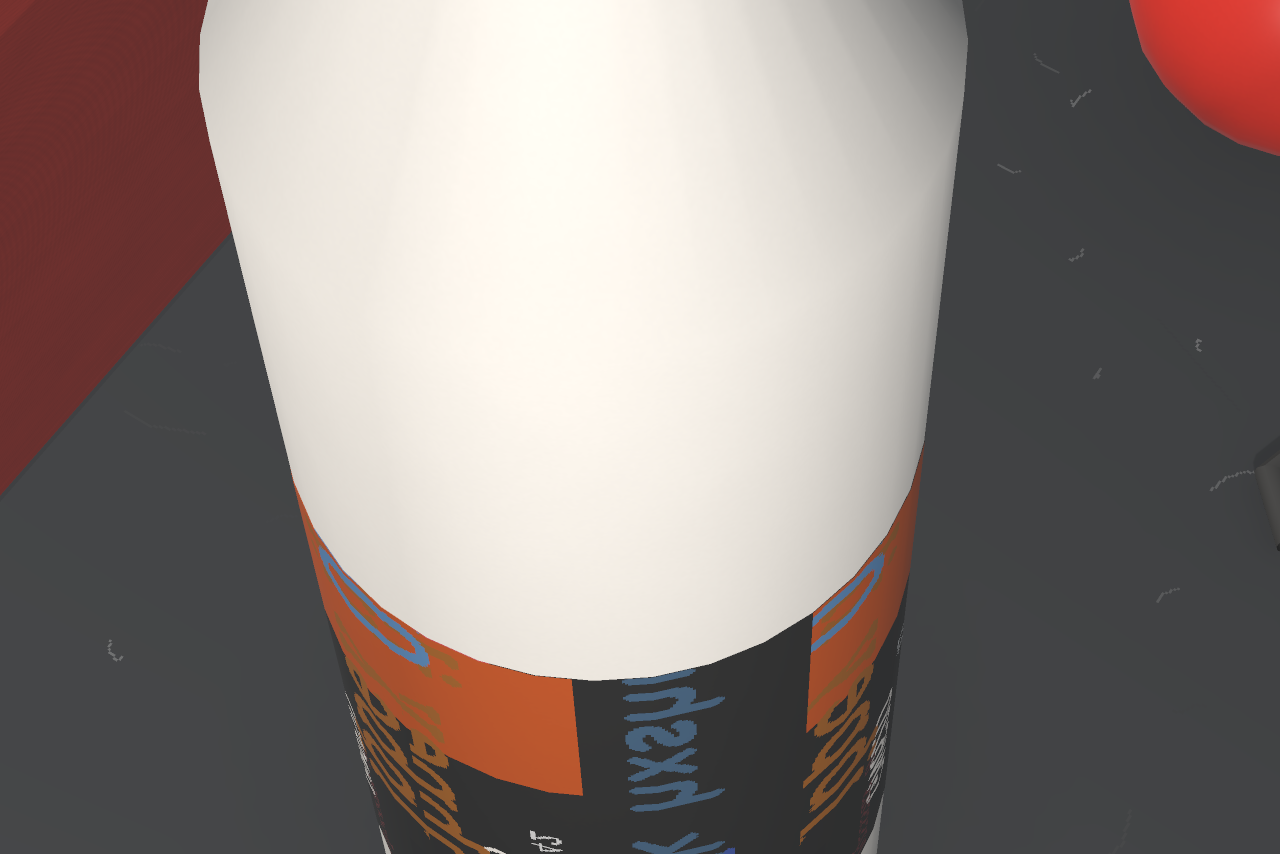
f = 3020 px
Q1. How far off is pixel [869, 729] from whoever took this picture? No need to be exact.
A1. 45 centimeters

Q2. For pixel [665, 770] and pixel [441, 134], which is farther from the camera?
A2. pixel [665, 770]

Q3. Which is more close to camera, pixel [83, 253] or pixel [647, 61]?
A3. pixel [647, 61]

